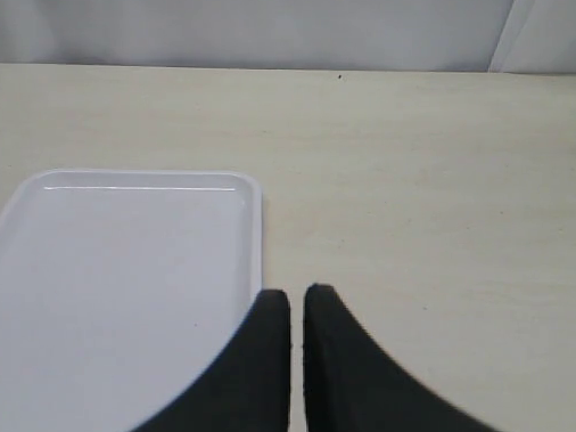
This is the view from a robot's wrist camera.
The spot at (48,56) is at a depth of 689 mm.
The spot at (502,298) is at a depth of 386 mm.
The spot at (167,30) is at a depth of 667 mm.
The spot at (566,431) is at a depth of 308 mm.
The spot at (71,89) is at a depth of 629 mm.
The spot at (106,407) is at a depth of 307 mm.
